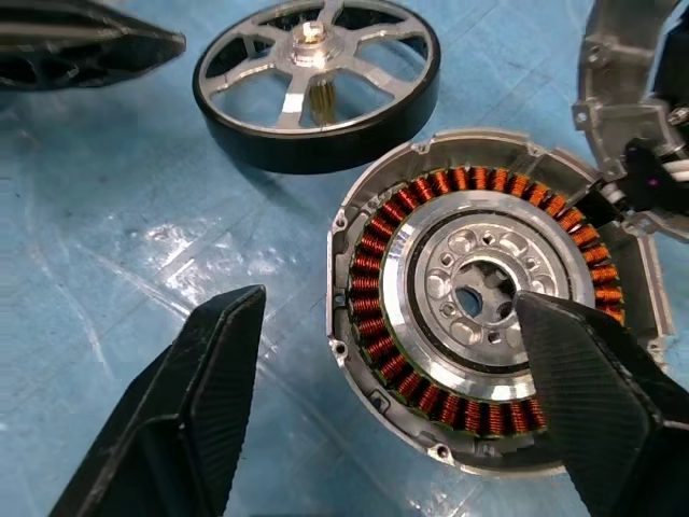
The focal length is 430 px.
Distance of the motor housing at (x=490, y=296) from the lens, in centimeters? approx. 12.4 centimeters
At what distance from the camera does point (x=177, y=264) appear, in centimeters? approx. 15.0 centimeters
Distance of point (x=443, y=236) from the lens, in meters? approx. 0.122 meters
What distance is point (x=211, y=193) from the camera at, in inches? approx. 6.2 inches
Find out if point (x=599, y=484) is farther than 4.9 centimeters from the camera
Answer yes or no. yes
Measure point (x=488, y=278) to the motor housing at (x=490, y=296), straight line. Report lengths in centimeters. approx. 0.5 centimeters
